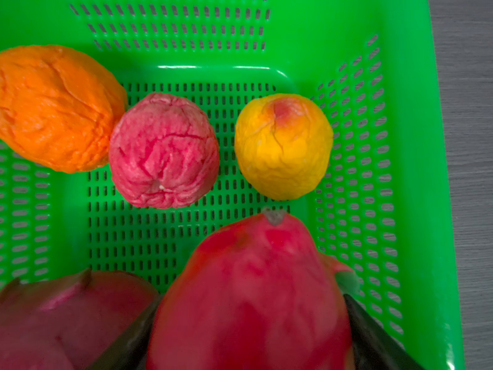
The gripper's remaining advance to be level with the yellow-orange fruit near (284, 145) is 5 centimeters.
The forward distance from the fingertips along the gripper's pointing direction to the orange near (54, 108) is 5 centimeters.
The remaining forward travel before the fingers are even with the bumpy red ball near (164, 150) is 4 centimeters.
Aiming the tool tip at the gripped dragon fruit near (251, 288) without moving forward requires 0 centimeters to the left and 3 centimeters up.
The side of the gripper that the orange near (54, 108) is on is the left.
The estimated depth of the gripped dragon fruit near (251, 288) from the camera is 6 centimeters.
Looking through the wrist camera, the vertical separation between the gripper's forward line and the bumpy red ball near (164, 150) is 5 centimeters up.
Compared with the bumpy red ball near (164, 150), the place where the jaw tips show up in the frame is lower.
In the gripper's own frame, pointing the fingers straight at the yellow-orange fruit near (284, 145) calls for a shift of 1 centimeter to the right and 6 centimeters up.
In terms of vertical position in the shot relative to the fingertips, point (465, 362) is further down.
